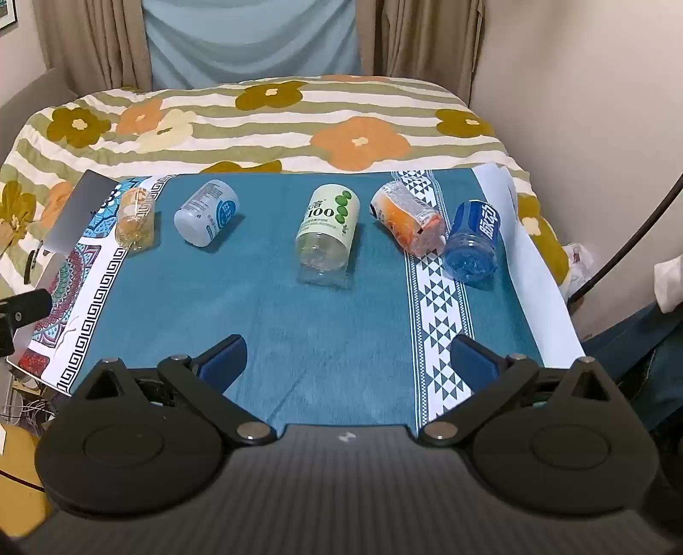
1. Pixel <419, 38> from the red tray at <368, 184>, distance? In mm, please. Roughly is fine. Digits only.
no red tray visible
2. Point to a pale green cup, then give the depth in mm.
<327, 229>, 327 mm
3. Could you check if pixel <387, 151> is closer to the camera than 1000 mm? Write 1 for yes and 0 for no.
1
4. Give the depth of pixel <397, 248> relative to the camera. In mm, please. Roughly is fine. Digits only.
388
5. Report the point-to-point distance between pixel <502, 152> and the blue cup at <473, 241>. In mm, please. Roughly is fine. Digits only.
598
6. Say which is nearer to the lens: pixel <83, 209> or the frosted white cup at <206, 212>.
frosted white cup at <206, 212>
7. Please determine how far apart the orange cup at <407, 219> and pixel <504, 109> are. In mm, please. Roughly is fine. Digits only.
929
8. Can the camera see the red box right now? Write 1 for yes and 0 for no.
0
